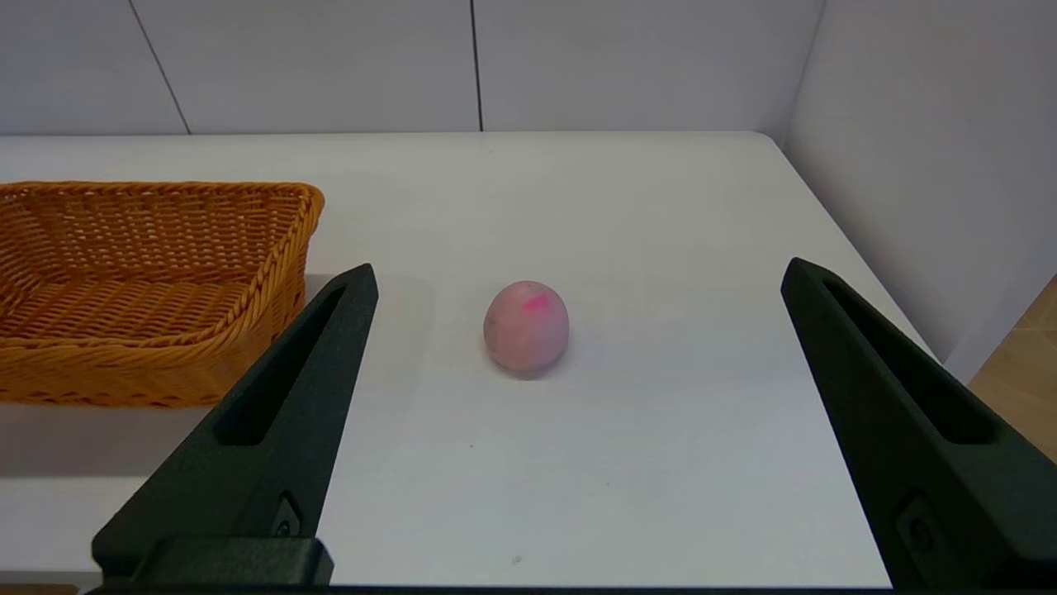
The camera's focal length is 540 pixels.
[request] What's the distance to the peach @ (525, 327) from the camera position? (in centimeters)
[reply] 32.6 cm.
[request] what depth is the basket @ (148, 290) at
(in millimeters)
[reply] Maybe 428 mm.
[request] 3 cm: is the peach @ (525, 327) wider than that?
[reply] yes
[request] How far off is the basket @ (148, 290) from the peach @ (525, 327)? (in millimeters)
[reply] It's about 324 mm.
